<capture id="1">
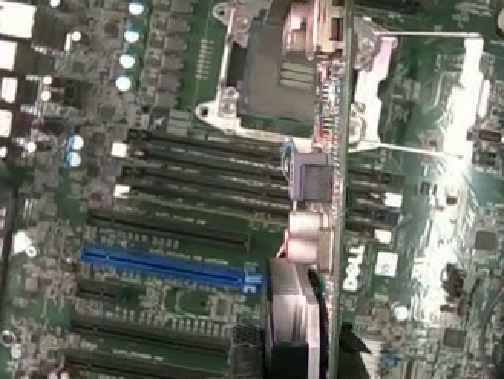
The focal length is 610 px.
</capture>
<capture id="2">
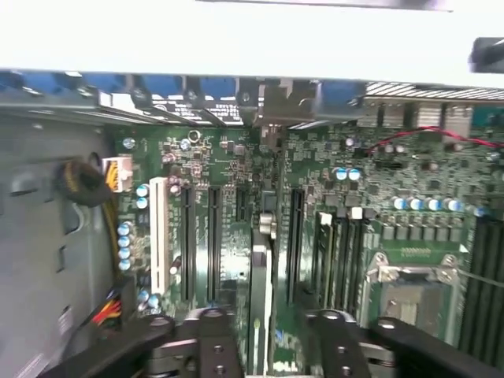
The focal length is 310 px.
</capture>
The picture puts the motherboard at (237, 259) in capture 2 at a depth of 24 centimeters.
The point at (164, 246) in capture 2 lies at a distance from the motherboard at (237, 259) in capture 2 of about 6 centimeters.
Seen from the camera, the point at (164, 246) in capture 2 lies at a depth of 23 centimeters.
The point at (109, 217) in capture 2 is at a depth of 23 centimeters.
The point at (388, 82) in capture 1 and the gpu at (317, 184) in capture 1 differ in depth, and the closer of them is the gpu at (317, 184) in capture 1.
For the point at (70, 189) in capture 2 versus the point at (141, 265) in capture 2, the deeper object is the point at (141, 265) in capture 2.
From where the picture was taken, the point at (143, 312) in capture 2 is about 24 centimeters away.
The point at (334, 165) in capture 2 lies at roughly 23 centimeters from the camera.
